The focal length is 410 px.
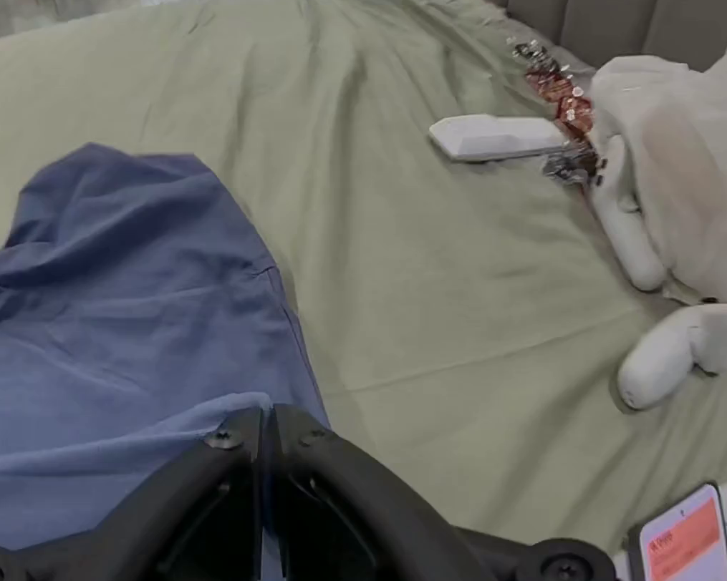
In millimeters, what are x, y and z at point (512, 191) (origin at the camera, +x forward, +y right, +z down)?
(311, 122, -75)

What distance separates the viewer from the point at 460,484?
18.1 cm

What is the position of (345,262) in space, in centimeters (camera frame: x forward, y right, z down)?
(24.8, -1.1, -1.7)

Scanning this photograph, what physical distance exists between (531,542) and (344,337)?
0.145m

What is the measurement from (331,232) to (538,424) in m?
0.170

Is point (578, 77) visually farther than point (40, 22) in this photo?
No

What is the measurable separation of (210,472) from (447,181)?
27.9 centimetres

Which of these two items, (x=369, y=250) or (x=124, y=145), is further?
(x=124, y=145)

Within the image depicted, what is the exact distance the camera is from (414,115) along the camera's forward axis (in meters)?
0.357

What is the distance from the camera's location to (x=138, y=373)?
0.185 m

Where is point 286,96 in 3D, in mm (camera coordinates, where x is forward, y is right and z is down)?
(359, -70, -187)

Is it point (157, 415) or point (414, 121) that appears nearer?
point (157, 415)

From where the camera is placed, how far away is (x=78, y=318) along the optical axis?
0.194 m

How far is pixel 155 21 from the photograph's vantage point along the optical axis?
50.0cm

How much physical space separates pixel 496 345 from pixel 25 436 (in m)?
0.259

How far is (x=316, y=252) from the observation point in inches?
9.81

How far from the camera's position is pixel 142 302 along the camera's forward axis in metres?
0.207

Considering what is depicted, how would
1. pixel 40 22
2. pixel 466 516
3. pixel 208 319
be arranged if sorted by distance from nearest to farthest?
pixel 466 516, pixel 208 319, pixel 40 22

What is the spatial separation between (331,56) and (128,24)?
0.386 metres

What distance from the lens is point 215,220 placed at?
9.45 inches

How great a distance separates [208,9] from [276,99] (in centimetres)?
37.5

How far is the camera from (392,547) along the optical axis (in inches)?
2.44

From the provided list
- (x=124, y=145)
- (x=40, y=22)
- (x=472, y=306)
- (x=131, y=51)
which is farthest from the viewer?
(x=40, y=22)
